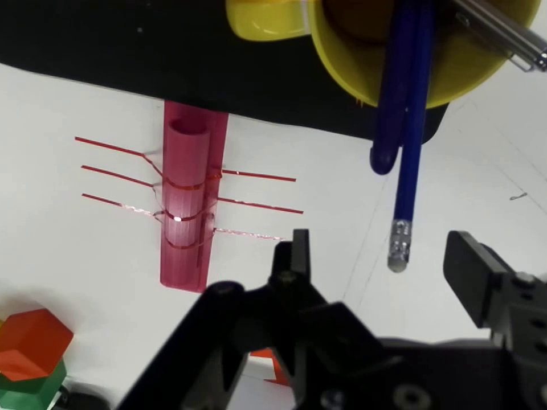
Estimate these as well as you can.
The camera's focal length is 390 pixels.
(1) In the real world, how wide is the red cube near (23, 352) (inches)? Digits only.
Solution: 2.8
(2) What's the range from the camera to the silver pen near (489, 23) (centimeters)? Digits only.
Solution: 14.2
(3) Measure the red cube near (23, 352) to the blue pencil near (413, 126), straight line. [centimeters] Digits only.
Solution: 42.5
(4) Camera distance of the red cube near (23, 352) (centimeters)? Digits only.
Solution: 37.8
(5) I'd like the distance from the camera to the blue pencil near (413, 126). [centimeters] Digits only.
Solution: 14.6
